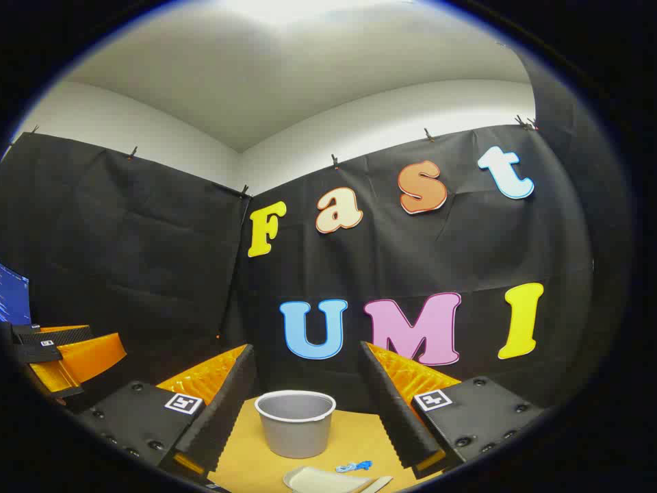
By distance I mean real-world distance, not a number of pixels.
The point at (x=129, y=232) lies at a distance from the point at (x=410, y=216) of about 134.7 centimetres.
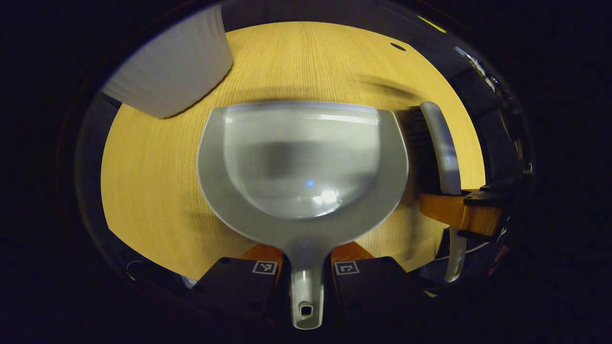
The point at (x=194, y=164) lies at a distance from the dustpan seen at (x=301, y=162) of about 11.9 centimetres.
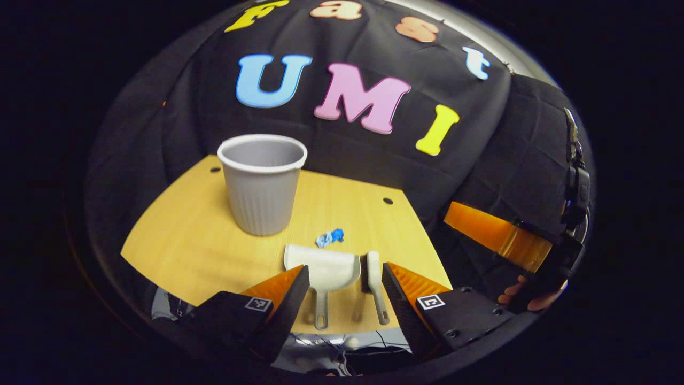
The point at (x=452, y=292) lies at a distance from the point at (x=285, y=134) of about 73.4 centimetres.
